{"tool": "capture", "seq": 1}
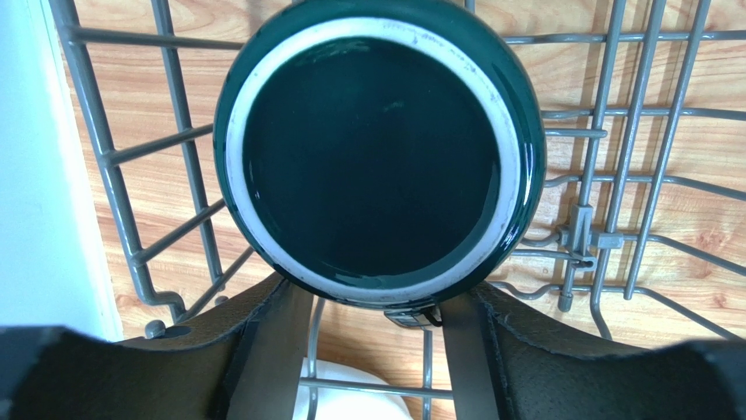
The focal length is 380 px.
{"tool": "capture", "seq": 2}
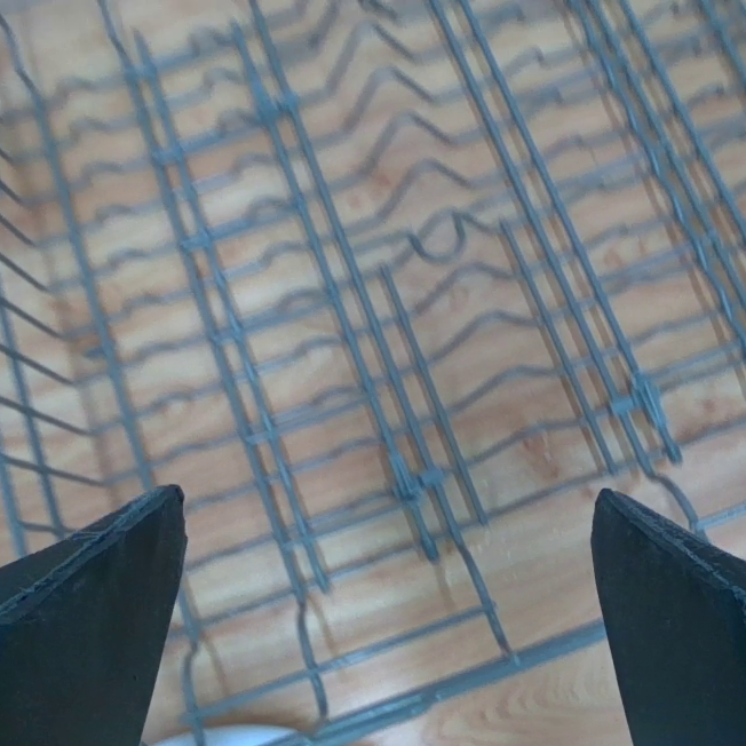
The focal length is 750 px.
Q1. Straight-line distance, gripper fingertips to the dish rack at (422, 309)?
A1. 10.5 inches.

